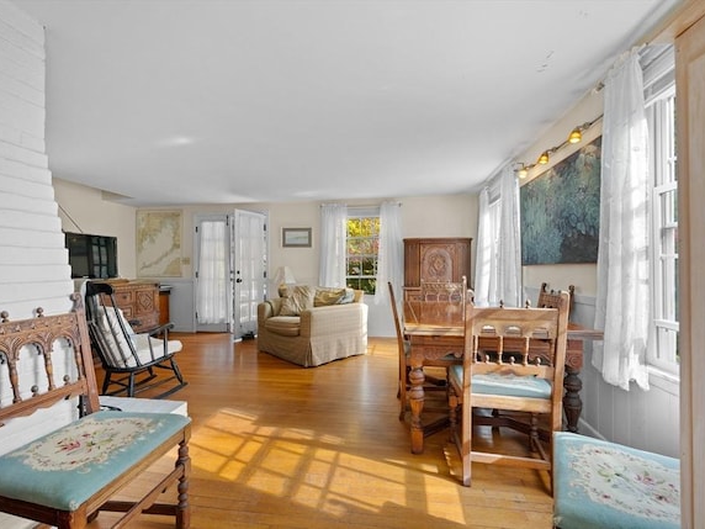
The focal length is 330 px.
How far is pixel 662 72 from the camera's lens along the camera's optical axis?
1610 mm

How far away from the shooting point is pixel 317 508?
1.57 m

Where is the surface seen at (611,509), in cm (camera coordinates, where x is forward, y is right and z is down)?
(91, 72, 68)

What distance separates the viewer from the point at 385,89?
7.03ft

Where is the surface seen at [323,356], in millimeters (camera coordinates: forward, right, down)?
(3907, -352, 1109)

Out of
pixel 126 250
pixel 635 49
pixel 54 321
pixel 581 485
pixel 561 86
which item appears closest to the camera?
pixel 581 485

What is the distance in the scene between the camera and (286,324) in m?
4.06

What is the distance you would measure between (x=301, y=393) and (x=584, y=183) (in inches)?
110

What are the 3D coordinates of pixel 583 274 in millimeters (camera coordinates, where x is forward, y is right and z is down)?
(2296, 1607, 68)

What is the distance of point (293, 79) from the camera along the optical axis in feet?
6.64

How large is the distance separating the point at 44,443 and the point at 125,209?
558 cm

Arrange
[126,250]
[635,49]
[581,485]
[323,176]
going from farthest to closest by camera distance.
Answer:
[126,250], [323,176], [635,49], [581,485]

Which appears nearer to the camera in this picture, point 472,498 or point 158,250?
point 472,498

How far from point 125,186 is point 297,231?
2603 mm

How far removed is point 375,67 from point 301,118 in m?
0.86

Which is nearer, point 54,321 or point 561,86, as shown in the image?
point 54,321

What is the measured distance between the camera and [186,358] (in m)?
4.17

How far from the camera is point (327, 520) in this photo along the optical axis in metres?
1.49

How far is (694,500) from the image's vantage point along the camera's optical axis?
1.76 feet

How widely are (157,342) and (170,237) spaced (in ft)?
10.8

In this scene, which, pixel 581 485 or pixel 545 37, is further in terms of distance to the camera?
pixel 545 37

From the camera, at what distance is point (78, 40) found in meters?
1.65

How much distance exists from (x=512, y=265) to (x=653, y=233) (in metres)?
1.71
